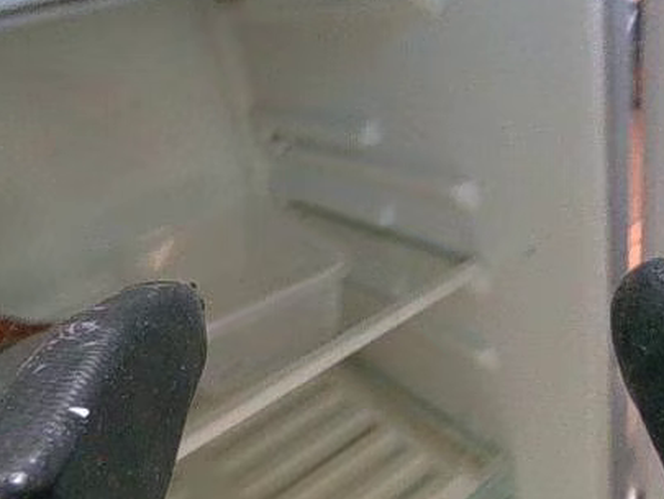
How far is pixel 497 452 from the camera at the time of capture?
19.95 inches

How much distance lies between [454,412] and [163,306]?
1.551 feet

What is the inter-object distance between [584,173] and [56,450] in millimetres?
321

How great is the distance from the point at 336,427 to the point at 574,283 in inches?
10.11

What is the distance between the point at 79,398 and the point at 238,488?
48.2 centimetres

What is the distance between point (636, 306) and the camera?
9.3 centimetres

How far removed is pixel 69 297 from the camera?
1.755ft

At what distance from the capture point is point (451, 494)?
47.8 cm

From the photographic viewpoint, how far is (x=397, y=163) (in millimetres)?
452

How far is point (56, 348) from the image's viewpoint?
0.246ft

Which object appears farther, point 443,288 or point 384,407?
point 384,407

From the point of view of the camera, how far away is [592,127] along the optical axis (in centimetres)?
32.1

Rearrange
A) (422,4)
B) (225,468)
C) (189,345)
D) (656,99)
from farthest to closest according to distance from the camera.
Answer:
(225,468)
(422,4)
(656,99)
(189,345)

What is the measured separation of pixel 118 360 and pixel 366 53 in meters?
0.382

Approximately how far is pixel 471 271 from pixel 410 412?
17.3cm

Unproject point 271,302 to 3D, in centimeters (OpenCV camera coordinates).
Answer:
(-3.2, 2.9, 35.8)

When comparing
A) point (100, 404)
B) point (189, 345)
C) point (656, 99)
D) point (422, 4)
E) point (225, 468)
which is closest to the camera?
point (100, 404)

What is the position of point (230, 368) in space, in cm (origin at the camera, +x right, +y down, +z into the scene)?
(-5.4, 6.4, 35.7)

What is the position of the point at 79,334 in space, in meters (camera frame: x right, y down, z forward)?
(-0.029, 0.010, 0.078)

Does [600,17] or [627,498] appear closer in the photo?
[600,17]

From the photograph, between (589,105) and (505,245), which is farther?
(505,245)

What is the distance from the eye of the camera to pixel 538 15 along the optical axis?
31.7 cm

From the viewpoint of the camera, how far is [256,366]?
366mm
